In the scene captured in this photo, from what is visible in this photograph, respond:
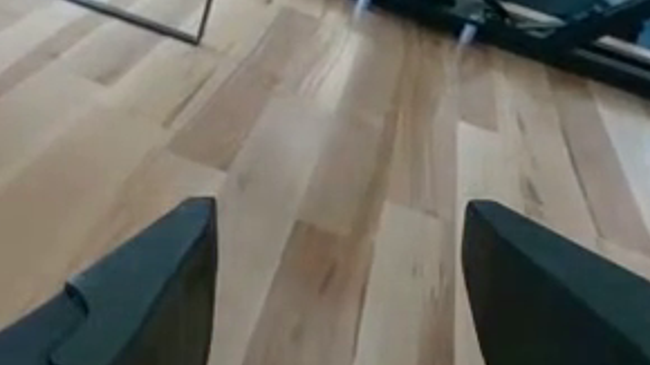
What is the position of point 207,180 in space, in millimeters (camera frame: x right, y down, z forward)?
(-65, -2, 396)

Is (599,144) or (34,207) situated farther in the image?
(599,144)

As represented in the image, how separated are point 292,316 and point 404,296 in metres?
0.07

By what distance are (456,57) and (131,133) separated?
0.37m

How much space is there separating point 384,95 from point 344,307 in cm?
25.0

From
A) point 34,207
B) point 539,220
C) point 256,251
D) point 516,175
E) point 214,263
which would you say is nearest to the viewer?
point 214,263

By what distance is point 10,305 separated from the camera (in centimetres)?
28.6

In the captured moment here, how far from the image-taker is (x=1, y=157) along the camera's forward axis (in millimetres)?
357

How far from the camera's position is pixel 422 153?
500mm

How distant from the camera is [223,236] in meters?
0.36

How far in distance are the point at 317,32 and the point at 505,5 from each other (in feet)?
0.76

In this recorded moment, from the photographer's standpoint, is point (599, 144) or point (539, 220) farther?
point (599, 144)

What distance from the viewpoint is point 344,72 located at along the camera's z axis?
0.57 metres

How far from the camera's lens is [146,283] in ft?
0.25

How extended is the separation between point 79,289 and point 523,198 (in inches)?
17.40

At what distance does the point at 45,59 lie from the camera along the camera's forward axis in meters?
0.45

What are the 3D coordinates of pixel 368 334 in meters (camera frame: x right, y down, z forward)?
(0.019, 0.068, 0.338)

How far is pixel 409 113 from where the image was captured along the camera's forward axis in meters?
0.55

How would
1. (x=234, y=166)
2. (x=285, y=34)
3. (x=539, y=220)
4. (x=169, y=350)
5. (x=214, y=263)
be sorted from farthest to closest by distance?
(x=285, y=34)
(x=539, y=220)
(x=234, y=166)
(x=214, y=263)
(x=169, y=350)

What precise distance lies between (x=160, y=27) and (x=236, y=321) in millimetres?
297

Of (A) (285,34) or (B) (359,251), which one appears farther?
(A) (285,34)

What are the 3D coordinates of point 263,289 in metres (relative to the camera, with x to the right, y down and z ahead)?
(-0.029, 0.049, 0.340)

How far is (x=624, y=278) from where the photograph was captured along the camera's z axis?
82mm
